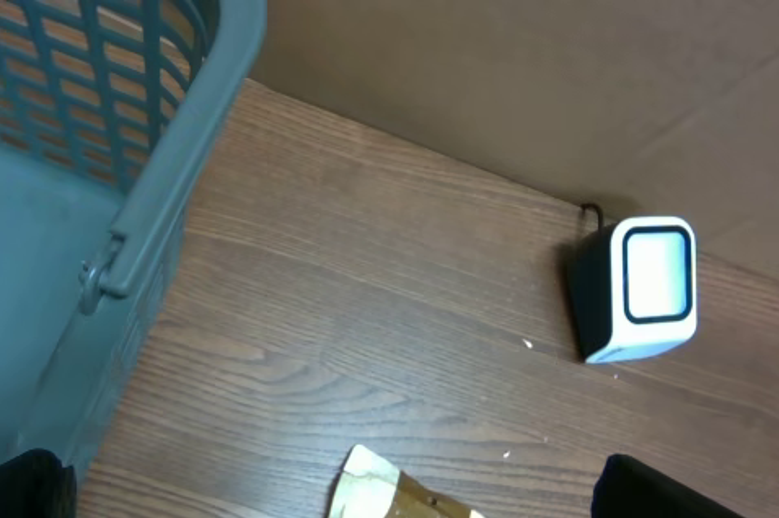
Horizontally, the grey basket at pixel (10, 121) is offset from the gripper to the left.
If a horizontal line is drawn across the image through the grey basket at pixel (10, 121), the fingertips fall below it.
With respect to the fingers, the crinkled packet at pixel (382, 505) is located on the right.
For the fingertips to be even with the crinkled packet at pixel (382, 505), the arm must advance 23.0cm.
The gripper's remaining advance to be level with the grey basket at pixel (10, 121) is 33.1cm.
